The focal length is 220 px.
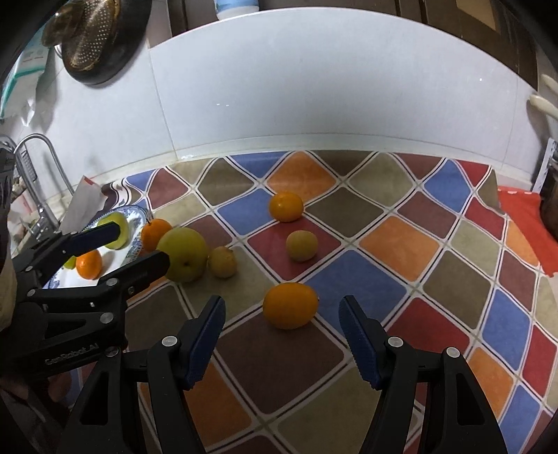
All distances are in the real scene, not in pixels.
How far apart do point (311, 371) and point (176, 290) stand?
5.42 inches

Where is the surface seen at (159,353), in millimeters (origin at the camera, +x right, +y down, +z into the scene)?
(-46, 42, 63)

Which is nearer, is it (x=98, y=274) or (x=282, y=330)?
(x=282, y=330)

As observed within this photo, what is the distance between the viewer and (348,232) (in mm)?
213

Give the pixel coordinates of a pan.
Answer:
[94, 45]

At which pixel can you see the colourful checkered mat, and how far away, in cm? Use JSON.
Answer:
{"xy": [401, 244], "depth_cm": 19.2}

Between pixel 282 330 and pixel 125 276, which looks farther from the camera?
pixel 282 330

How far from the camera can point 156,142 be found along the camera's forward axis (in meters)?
0.29

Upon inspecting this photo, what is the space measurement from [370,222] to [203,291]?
18.3 cm

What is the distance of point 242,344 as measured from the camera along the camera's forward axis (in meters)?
0.14

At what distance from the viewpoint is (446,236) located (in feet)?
0.63

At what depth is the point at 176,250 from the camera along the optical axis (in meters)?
0.16

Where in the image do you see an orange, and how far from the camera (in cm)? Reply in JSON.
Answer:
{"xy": [289, 306], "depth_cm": 13.5}

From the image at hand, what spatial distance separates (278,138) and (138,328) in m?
0.28

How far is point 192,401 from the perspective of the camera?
109 millimetres

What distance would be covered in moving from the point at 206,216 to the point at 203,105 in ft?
0.53

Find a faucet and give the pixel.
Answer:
[46,216]

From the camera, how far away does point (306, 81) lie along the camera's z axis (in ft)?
0.71

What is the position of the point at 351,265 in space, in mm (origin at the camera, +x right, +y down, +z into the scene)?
(61, 23, 183)

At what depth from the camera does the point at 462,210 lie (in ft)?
0.72

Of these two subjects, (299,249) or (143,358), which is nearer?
(143,358)
